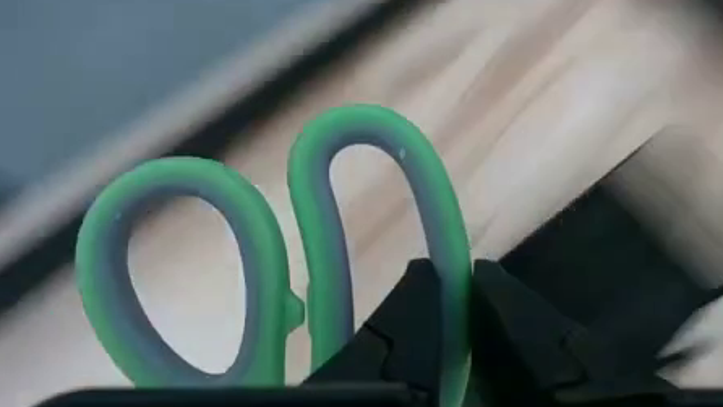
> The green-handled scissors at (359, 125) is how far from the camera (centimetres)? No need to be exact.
Roughly 11 cm from the viewpoint.
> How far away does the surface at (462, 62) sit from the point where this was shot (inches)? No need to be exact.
The surface at (462, 62) sits about 16 in away.
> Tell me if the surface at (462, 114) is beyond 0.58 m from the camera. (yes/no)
no
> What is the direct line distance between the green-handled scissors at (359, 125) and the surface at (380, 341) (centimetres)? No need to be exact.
Around 5 cm, point to point.
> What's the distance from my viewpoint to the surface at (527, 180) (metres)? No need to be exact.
0.37 m or so.
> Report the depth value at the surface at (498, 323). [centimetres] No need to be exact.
The camera is 8 cm from the surface at (498, 323).
